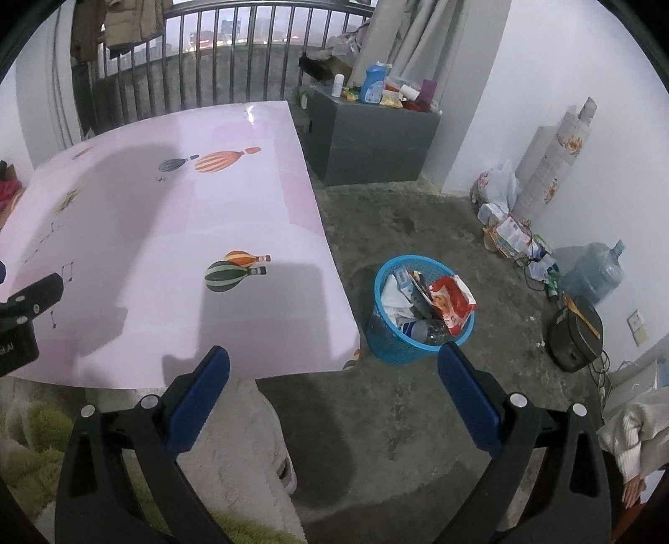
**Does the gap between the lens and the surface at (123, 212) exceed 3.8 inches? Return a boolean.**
True

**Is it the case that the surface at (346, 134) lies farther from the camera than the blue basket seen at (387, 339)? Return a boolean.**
True

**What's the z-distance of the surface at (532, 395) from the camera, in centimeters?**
65.4 centimeters

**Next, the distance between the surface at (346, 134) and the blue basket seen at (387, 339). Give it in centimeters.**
83.9 centimeters

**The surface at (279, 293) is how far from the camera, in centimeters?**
20.1 centimeters

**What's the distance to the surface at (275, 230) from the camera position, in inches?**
9.5 inches

